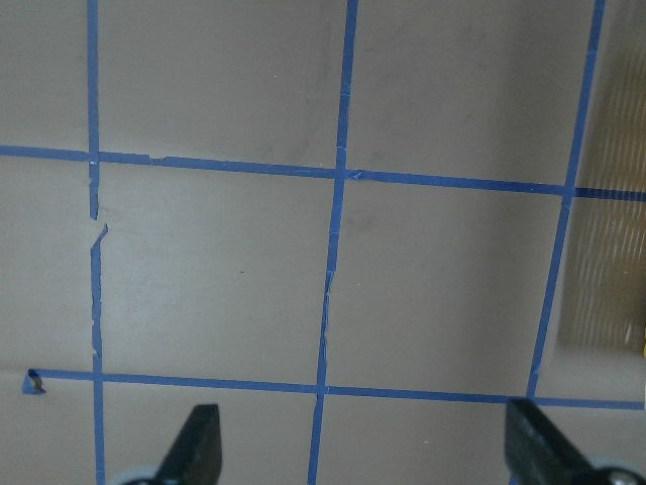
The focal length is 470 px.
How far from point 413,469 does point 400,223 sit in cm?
29.3

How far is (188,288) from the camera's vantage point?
1.625 feet

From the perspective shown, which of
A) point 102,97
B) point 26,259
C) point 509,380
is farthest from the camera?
point 509,380

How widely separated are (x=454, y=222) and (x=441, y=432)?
0.804 ft

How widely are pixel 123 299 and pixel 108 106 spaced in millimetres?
196

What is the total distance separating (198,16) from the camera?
43.9cm

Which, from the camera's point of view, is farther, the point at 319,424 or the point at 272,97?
the point at 319,424

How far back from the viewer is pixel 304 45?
447mm

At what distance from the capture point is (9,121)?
45.4 centimetres

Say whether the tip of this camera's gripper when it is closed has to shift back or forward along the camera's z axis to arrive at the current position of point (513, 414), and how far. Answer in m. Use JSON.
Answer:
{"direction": "back", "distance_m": 0.022}

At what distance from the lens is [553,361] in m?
0.52

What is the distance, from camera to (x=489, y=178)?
479mm

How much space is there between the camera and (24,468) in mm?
536

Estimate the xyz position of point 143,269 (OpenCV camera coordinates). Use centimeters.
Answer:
(-18.9, 2.8, 48.9)

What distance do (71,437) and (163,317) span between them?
18.3 cm

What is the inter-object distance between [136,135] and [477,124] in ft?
1.11

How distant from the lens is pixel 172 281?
49.3 cm

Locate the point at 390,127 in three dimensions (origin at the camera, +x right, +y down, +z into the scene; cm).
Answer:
(6.4, -11.4, 46.6)

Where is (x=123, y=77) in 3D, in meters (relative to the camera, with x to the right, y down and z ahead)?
(-0.193, -0.158, 0.449)

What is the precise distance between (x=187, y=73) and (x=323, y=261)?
22.8 cm

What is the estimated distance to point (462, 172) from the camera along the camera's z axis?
477mm

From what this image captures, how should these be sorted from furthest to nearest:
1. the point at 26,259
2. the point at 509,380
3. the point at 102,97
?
the point at 509,380, the point at 26,259, the point at 102,97

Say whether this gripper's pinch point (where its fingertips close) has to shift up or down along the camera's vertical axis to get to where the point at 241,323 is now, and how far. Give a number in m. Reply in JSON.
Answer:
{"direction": "down", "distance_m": 0.030}

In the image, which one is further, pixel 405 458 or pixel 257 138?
pixel 405 458

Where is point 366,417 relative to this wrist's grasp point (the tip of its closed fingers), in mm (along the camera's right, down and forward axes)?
(36, 141, 373)

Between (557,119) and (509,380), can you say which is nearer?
(557,119)

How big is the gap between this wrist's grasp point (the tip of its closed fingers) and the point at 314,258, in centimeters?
33.5
